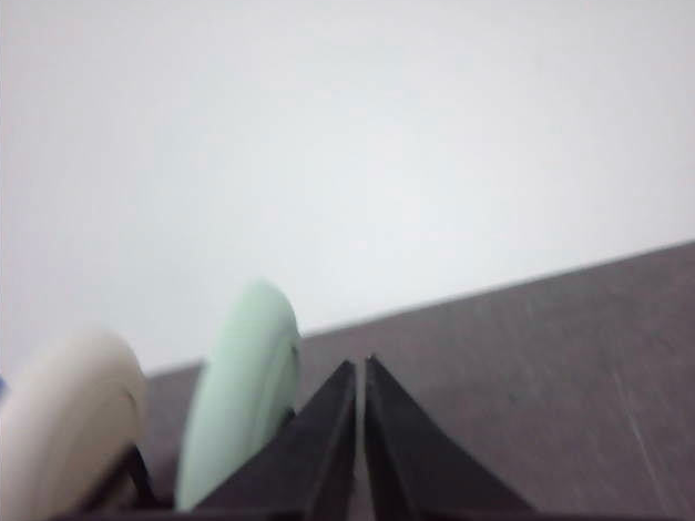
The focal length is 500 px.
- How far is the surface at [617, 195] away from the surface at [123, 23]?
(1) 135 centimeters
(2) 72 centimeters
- (2) 72 centimeters
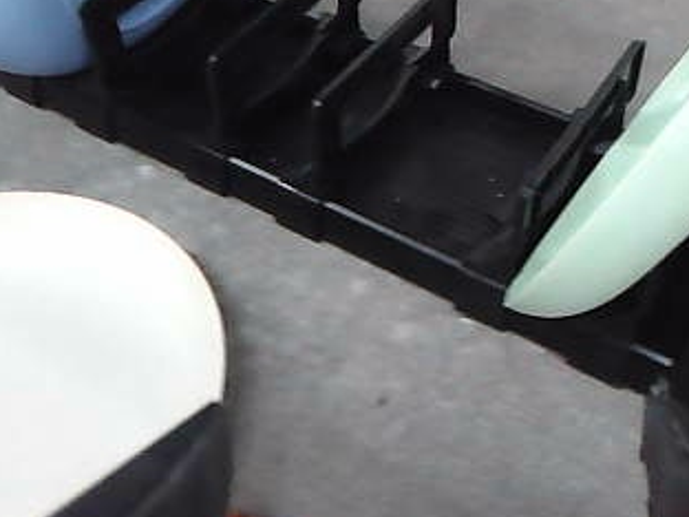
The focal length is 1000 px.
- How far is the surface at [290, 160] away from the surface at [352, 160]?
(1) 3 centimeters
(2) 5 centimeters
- (1) 3 centimeters
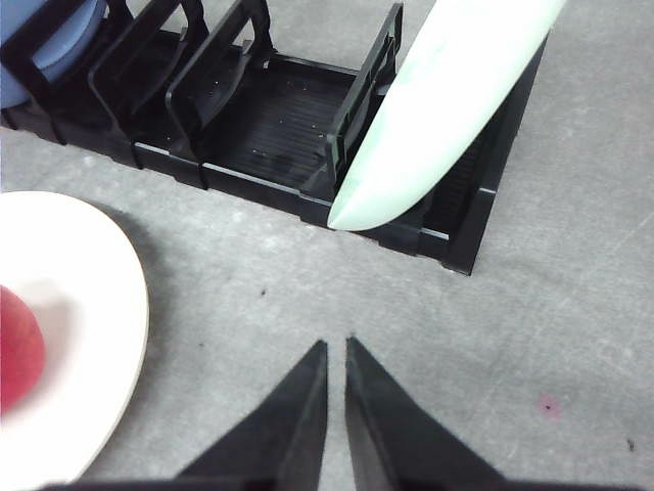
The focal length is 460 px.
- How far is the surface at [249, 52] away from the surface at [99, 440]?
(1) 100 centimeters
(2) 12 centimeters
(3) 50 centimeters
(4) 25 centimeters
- (4) 25 centimeters
